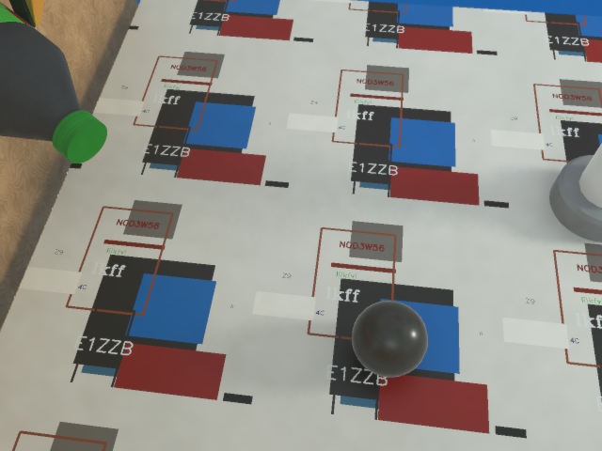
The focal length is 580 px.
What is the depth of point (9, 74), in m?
0.336
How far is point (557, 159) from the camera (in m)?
0.664
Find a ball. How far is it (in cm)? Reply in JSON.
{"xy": [389, 338], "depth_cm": 48.5}
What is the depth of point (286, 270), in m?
0.594
